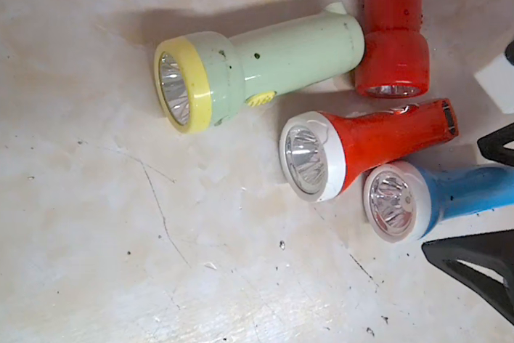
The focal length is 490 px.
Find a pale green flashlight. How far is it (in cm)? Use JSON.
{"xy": [267, 66], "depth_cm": 25.0}
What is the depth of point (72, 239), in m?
0.241
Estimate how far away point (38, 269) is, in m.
0.234
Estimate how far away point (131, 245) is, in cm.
25.4
